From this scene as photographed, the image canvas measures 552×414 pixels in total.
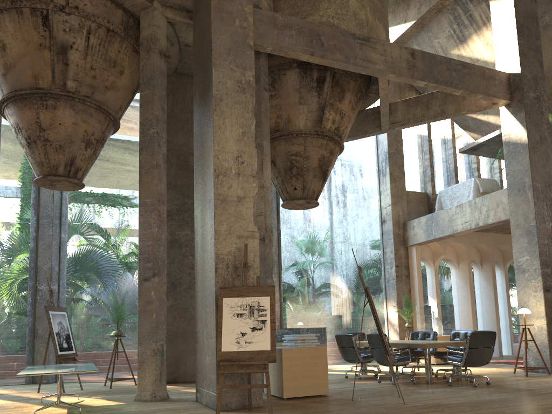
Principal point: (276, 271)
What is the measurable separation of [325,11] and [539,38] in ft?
16.9

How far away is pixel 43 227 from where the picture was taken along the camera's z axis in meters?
10.5

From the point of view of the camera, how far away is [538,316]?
9.44m

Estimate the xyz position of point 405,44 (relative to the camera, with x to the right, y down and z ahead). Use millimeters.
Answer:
(3861, -6748, 14109)

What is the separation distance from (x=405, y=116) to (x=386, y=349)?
6994mm

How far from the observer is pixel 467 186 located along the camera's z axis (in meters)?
12.6

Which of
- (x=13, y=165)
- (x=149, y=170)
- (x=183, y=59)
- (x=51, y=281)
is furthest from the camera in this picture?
(x=13, y=165)

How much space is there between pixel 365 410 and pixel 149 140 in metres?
5.19

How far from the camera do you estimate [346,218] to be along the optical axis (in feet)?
185

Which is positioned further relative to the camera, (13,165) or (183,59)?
(13,165)

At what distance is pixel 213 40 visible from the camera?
655cm

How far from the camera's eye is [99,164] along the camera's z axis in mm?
46211

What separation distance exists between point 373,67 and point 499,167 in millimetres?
8985

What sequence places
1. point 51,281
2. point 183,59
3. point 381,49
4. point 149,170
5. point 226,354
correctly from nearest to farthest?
point 226,354, point 149,170, point 381,49, point 183,59, point 51,281

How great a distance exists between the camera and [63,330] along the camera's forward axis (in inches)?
342

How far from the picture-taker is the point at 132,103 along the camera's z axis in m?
41.7

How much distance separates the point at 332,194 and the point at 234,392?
51.9 meters

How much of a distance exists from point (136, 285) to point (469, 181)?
112ft

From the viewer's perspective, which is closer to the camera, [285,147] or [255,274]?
[255,274]

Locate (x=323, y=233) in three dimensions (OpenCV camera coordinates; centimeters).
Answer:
(553, -439, 5489)

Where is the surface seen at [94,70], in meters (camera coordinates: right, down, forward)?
(-3.00, -3.31, 7.81)

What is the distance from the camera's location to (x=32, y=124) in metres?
7.77

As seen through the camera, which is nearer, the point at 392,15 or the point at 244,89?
the point at 244,89
